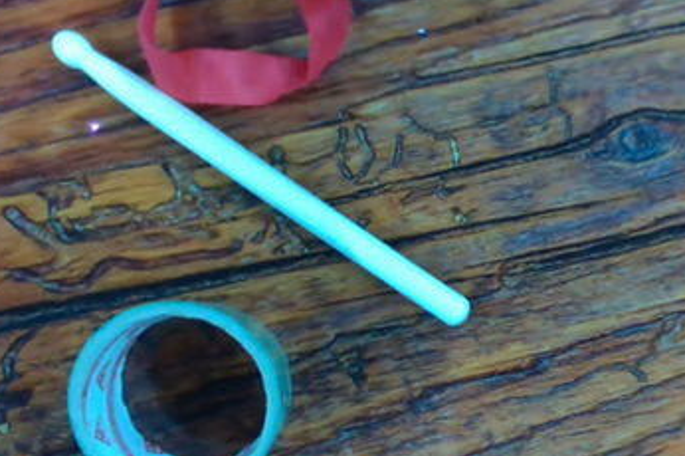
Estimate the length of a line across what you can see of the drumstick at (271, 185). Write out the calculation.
Physical size: about 23.2 cm
Edge pixels: (53, 37), (466, 318)
Apparent size = sqrt((466 - 53)^2 + (318 - 37)^2) = 500 px
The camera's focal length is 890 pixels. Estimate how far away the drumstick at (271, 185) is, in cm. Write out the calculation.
Depth = focal length * physical size / apparent size = 890 * 23.2 / 500 = 41.3 cm
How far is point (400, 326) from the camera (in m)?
0.442
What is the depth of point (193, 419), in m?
0.439
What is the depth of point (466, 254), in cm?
44.2
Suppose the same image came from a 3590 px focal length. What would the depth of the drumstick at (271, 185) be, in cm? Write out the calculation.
Depth = focal length * physical size / apparent size = 3590 * 23.2 / 500 = 166.6 cm
